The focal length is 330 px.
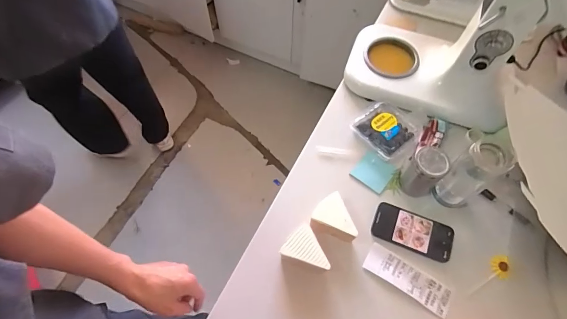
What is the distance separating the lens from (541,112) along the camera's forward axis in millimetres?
694

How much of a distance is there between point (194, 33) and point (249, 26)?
402 mm

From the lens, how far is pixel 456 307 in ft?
1.924

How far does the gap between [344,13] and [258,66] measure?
2.053 ft

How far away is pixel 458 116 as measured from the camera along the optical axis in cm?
74.0

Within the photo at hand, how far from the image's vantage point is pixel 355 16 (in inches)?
52.70

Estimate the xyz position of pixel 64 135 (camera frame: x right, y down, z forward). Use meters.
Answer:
(-0.937, -0.101, 1.418)

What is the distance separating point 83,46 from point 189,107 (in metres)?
0.754

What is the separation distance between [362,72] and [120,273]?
64.7cm

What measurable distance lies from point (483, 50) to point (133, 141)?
1412mm

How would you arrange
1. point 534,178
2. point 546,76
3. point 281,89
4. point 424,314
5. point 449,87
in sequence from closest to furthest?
1. point 424,314
2. point 534,178
3. point 449,87
4. point 546,76
5. point 281,89

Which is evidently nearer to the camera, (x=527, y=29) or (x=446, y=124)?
(x=527, y=29)

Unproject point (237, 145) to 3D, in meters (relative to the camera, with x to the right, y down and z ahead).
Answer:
(-0.225, -0.071, 1.637)

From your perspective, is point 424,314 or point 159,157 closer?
point 424,314

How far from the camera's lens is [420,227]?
64.3 centimetres

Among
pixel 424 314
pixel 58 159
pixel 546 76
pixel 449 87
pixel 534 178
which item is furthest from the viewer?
pixel 58 159

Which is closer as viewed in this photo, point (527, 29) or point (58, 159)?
point (527, 29)

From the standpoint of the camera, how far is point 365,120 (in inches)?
29.13

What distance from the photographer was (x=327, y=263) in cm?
56.3

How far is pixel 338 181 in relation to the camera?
0.695 metres

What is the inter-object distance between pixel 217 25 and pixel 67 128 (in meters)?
0.904

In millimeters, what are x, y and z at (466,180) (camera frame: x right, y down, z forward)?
(347, 39, 627)

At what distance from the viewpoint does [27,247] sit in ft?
1.208
